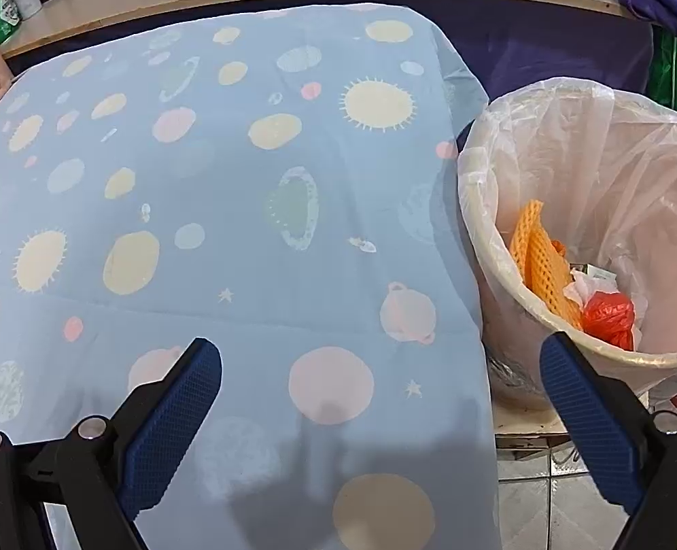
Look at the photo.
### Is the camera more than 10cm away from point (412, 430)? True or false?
True

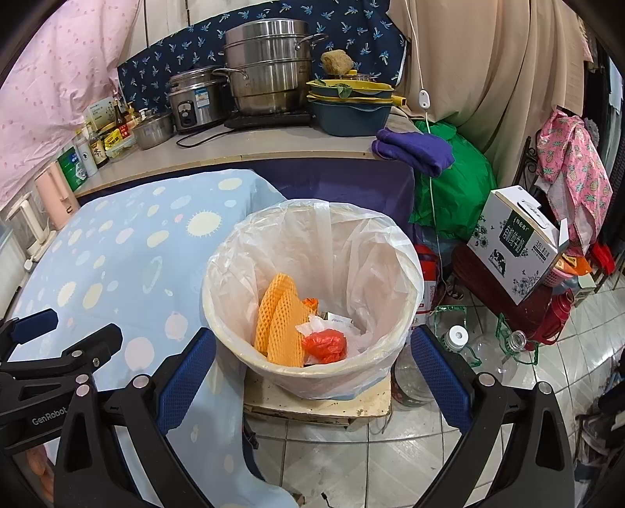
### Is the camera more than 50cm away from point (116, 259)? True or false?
False

